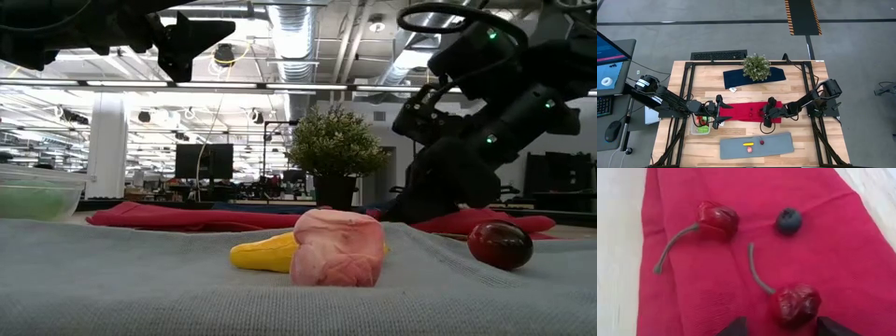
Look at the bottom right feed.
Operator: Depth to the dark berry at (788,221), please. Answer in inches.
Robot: About 5.3 inches.
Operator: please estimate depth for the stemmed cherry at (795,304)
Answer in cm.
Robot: About 10.6 centimetres.
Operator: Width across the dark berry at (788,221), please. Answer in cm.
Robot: About 1.3 centimetres.
